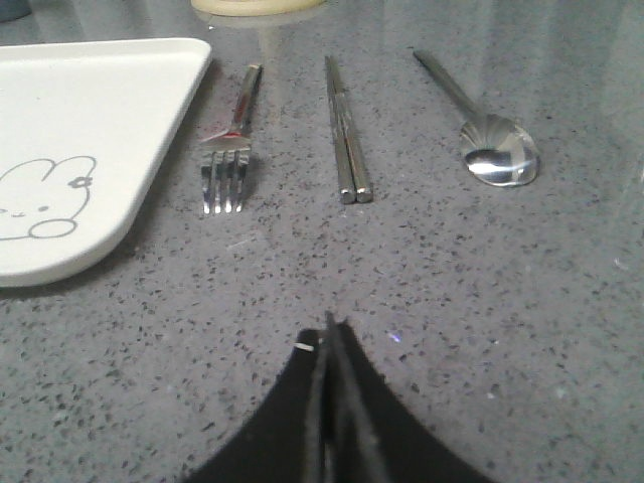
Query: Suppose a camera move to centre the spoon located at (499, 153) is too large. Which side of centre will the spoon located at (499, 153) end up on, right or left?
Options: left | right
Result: left
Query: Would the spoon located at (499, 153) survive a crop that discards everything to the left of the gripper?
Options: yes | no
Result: yes
